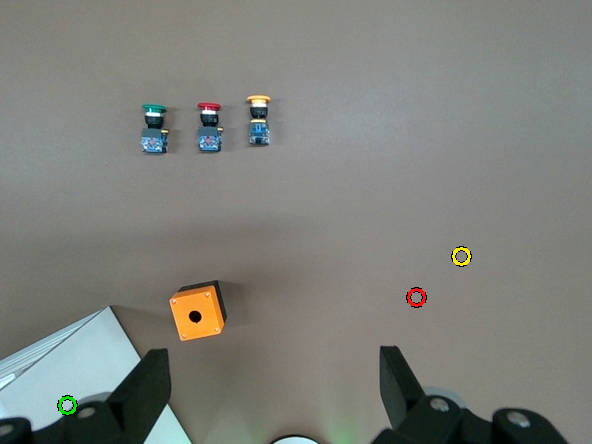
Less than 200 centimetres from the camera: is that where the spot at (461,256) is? Yep
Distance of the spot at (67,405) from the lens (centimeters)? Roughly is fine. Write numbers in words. Forty-seven centimetres
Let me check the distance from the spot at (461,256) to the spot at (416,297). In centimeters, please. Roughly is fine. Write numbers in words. Eleven centimetres
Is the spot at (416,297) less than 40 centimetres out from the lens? Nope
